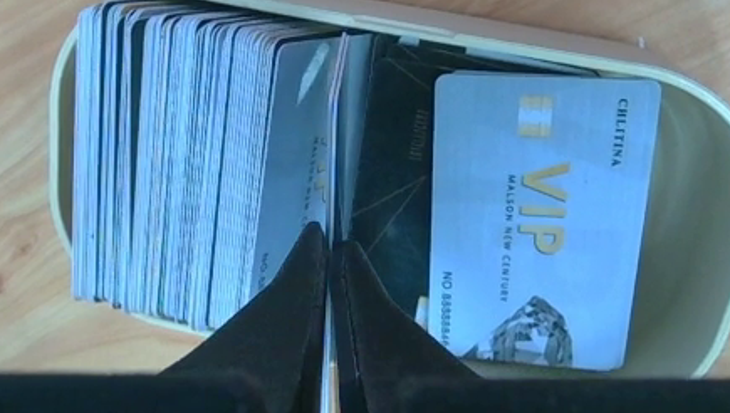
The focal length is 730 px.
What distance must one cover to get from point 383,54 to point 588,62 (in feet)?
0.170

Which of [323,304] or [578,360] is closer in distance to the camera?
[323,304]

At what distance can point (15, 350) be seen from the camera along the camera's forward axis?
294mm

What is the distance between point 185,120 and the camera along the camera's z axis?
0.583ft

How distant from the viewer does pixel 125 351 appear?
0.930 feet

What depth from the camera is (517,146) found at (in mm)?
193

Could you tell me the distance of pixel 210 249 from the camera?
19.1 centimetres

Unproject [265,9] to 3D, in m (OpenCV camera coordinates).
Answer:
(-0.025, -0.049, 0.176)

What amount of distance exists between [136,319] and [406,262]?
0.121 metres

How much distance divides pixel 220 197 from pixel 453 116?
6.5cm

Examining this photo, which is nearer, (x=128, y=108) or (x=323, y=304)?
(x=323, y=304)

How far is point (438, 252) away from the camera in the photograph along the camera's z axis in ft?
0.683

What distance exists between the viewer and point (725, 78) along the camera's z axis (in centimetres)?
20.6

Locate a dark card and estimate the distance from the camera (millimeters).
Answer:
(390, 145), 199 millimeters

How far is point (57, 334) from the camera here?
11.29 inches

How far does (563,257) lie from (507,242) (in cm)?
1.6

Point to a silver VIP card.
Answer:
(539, 220)

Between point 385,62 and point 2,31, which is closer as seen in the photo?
point 385,62

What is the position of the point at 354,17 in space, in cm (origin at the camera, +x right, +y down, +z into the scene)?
(-0.3, -4.7, 17.7)
